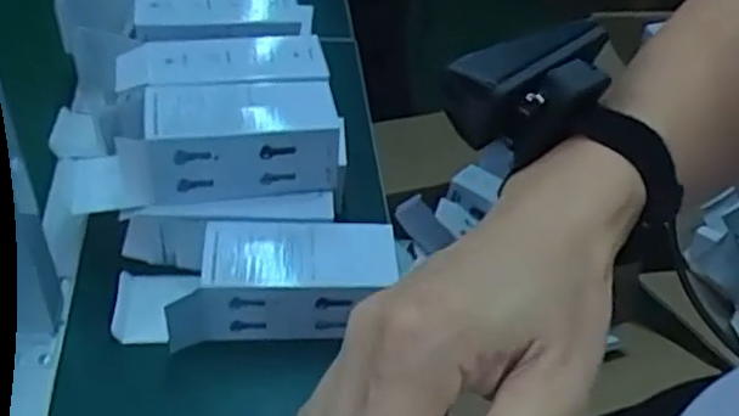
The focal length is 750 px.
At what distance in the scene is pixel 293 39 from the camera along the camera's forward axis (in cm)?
69.0

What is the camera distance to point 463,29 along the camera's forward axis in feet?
5.294

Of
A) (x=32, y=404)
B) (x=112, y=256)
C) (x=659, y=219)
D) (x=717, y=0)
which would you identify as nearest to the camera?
(x=659, y=219)

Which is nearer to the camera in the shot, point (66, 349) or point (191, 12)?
point (66, 349)

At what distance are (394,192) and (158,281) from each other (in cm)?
71.0

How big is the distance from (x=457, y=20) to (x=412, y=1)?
0.149 m

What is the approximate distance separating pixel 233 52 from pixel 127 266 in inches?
8.35

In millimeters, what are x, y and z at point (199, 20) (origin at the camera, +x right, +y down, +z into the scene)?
(-158, -175, 703)

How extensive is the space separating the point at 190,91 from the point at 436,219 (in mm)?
625

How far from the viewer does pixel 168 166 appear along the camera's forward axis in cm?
61.5

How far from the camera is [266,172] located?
0.638 metres

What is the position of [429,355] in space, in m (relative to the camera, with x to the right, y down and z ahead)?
(0.017, 0.041, 0.207)

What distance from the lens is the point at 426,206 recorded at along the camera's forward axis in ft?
3.883

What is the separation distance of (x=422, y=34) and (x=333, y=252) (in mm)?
993

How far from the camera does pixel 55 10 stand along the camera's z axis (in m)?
0.710

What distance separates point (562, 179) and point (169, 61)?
0.476m

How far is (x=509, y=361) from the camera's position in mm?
213

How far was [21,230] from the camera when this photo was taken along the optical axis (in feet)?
1.988

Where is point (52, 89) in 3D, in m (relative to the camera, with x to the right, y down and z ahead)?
(-0.324, -0.121, 0.771)

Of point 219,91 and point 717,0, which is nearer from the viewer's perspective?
point 717,0

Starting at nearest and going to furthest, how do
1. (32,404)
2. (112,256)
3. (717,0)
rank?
(717,0) → (32,404) → (112,256)

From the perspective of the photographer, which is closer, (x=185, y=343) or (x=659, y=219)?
(x=659, y=219)

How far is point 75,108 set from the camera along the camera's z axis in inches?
31.26
